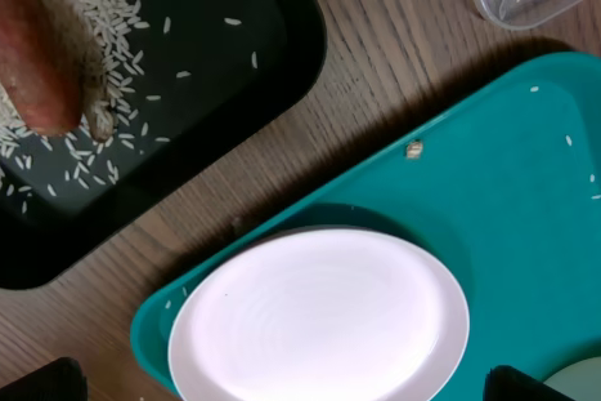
the black tray at pixel (14, 249) camera range (cm):
20.6
the teal tray at pixel (494, 201) separation from fingertips (cm):
19.7
left/right shift for the black tray at pixel (14, 249) (cm):
left: 13.4
